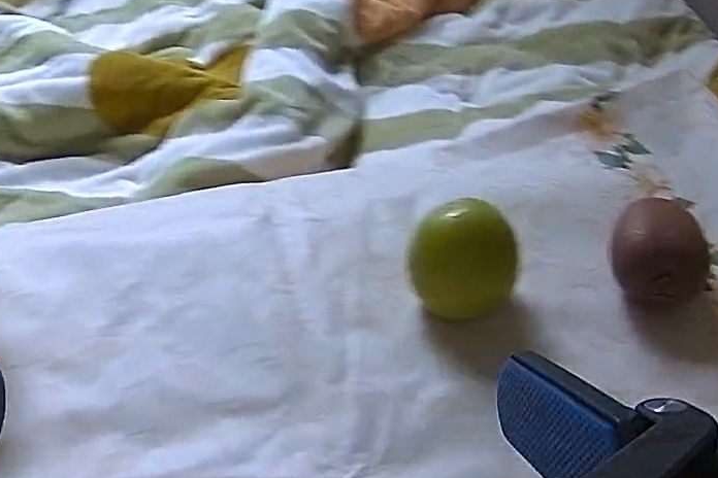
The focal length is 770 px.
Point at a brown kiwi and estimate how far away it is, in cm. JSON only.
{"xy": [660, 250], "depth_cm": 31.0}
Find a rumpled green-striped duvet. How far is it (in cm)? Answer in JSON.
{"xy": [44, 44], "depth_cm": 83.4}
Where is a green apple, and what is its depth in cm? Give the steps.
Position in the image: (462, 258)
Edge pixels: (451, 202), (477, 318)
Size in the image = sqrt((477 - 451)^2 + (318 - 202)^2) = 119 px
True size ≈ 5.2 cm
Depth = focal length * true size / size in the image = 770 * 5.2 / 119 = 33.6 cm
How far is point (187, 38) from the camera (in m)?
0.90
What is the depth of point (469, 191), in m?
0.40
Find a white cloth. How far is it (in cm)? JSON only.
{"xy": [251, 353], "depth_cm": 33.3}
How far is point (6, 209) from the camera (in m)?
0.69
